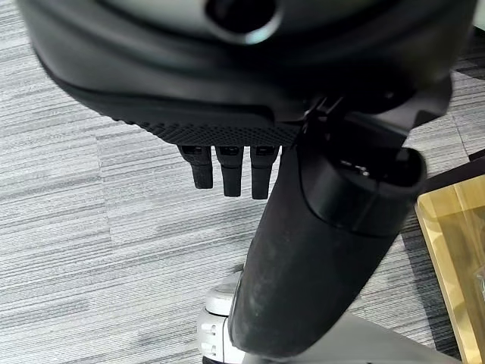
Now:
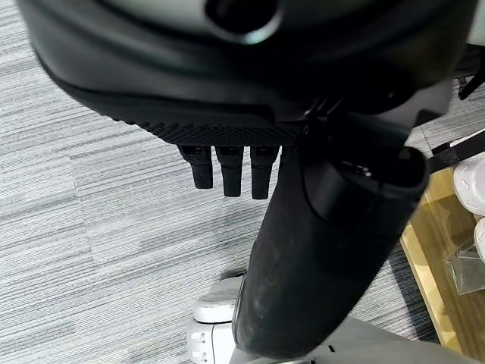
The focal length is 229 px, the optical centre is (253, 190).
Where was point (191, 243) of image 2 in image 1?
[207, 232]
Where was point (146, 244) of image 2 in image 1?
[163, 229]
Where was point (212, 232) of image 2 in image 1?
[229, 223]
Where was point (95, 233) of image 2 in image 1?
[115, 215]
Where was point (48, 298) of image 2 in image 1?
[65, 274]
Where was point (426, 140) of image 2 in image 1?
[463, 145]
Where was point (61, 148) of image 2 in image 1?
[88, 128]
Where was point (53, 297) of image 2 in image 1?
[70, 273]
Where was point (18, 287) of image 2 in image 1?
[37, 260]
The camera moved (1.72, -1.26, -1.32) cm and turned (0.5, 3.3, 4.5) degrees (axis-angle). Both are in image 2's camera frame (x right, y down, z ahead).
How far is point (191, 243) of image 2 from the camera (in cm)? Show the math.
Same point in image 1: (207, 232)
Lens distortion: small
Corrected for the turn = (207, 232) rotated by (-0.5, -3.3, -4.5) degrees = (197, 239)
Parallax in x = 197 - 191 = 6 px, too small to triangulate
Estimated depth ≈ 53.0 cm
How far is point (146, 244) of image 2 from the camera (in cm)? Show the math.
Same point in image 1: (163, 229)
Lens distortion: small
Corrected for the turn = (163, 229) rotated by (-0.5, -3.3, -4.5) degrees = (151, 240)
Parallax in x = 151 - 146 = 5 px, too small to triangulate
Estimated depth ≈ 52.3 cm
